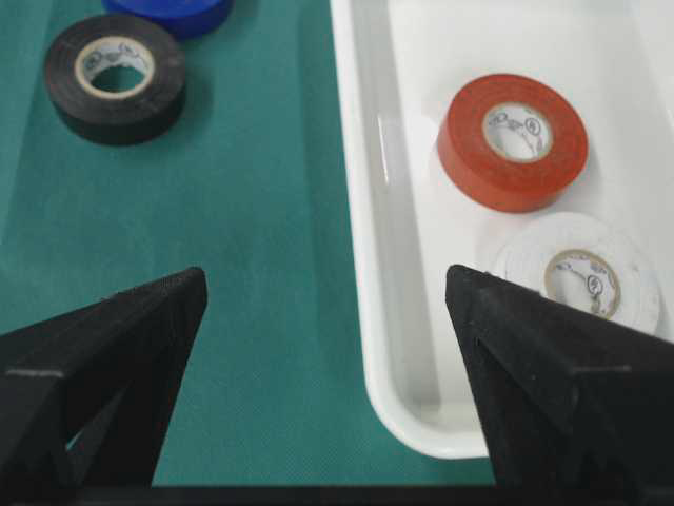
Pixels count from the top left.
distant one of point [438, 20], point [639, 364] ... Point [438, 20].
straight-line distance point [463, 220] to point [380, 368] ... 107 millimeters.
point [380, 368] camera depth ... 262 millimeters.
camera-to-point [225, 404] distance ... 284 millimeters.
